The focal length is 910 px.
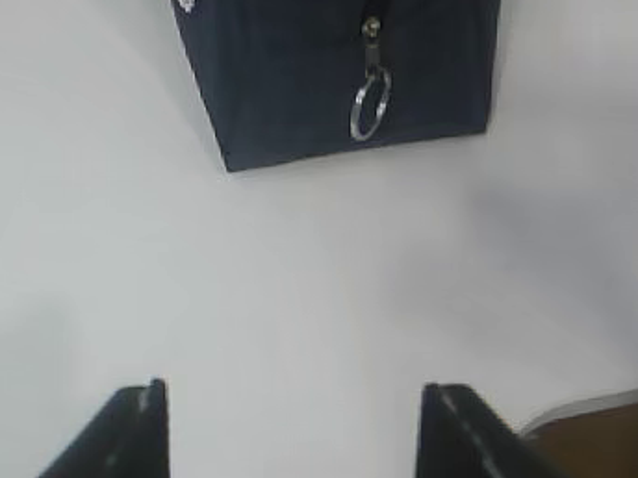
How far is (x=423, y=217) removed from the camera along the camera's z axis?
428 millimetres

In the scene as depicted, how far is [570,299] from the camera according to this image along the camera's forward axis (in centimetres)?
41.7

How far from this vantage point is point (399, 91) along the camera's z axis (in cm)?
40.6

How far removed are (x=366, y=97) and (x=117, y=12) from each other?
5.86 inches

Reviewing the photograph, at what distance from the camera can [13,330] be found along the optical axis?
15.91 inches

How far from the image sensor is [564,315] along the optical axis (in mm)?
415

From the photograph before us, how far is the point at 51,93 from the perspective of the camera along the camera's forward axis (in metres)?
0.445

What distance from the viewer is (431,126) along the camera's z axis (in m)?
0.429

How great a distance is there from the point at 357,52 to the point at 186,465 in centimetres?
18.8

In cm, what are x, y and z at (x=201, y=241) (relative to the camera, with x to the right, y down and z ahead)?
(-5.5, 0.1, 42.1)

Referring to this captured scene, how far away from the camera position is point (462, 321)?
1.352 ft

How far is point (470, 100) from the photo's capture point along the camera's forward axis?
0.426m

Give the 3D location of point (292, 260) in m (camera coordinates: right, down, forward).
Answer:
(-0.012, 0.010, 0.419)

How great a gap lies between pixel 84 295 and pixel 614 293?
23.9 cm

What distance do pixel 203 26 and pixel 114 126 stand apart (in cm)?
7.9

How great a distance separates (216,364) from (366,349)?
6.7 cm

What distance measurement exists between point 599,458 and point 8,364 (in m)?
0.261

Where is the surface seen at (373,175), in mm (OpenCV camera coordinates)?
(26, -31, 435)
